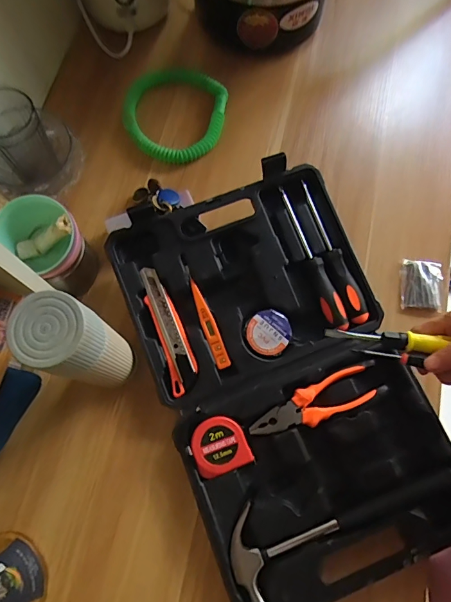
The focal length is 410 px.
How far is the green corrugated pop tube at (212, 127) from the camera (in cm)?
59.2
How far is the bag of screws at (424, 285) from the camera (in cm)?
52.3
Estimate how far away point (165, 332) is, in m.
0.463
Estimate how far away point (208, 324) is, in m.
0.467
